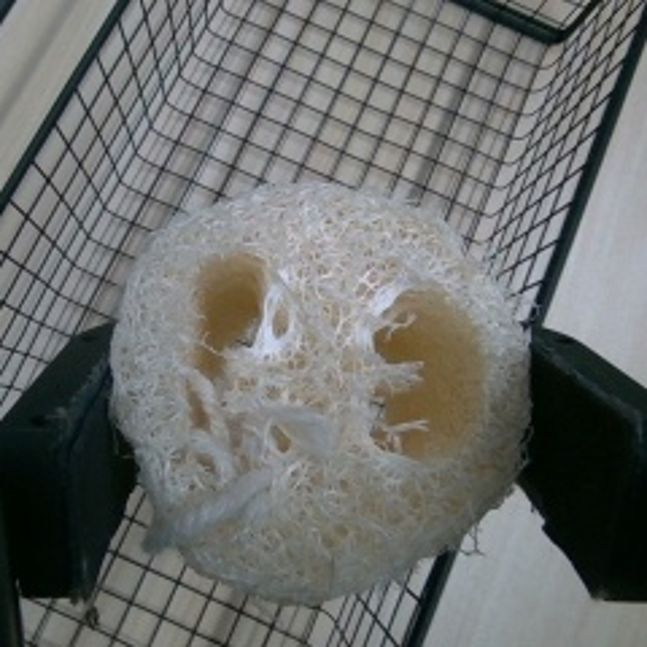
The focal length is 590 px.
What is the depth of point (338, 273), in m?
0.083
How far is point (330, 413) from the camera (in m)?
0.078
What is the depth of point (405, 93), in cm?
25.6
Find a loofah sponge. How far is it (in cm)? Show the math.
Pixel: (319, 349)
Edges: (128, 436), (523, 335)
Size in pixels = sqrt((523 - 128)^2 + (436 - 335)^2) = 408 px
True size: about 5.8 cm
Depth = focal length * true size / size in pixels = 590 * 5.8 / 408 = 8.4 cm
